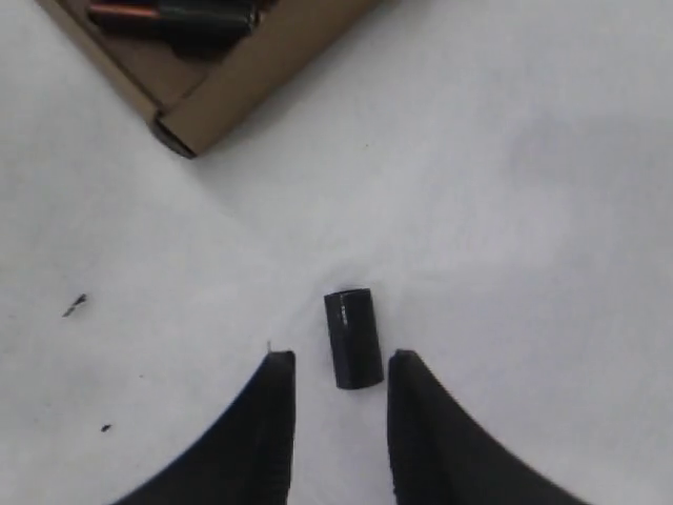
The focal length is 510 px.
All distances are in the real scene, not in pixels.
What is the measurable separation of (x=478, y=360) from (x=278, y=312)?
89 millimetres

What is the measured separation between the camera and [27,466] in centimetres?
20.8

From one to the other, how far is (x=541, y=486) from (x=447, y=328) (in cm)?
15.7

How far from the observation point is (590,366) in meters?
0.224

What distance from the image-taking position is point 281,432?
9.3 cm

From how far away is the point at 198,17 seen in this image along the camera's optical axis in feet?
0.737

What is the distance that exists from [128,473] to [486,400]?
0.150m

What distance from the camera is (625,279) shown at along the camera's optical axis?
230mm

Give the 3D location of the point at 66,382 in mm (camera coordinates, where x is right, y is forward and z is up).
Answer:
(-113, 213, -63)

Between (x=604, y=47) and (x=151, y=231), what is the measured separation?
227mm

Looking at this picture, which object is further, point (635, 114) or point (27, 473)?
point (635, 114)

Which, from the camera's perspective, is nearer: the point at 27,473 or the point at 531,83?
the point at 27,473

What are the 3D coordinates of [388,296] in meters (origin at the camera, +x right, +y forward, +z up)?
(0.020, 0.225, -0.029)

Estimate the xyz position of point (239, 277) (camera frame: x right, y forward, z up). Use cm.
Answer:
(-4.5, 22.3, -2.1)

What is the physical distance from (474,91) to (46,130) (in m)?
0.194

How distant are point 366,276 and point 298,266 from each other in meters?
0.030

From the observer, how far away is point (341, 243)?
8.96 inches

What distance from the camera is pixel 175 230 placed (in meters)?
0.225

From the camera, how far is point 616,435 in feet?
0.722

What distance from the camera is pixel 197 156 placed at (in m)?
0.229
